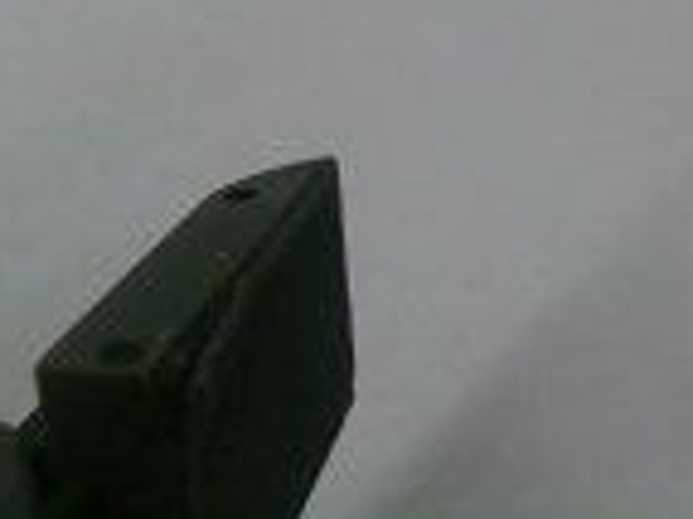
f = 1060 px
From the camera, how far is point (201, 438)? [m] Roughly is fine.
0.07 m, roughly.
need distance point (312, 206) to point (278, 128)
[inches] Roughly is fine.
About 3 in, straight-line.
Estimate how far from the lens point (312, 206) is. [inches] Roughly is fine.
That's 4 in.
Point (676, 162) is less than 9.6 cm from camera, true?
no
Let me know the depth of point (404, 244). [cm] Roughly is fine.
It's 16 cm away.
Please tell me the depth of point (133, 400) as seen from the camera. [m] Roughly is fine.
The camera is 0.07 m from point (133, 400).
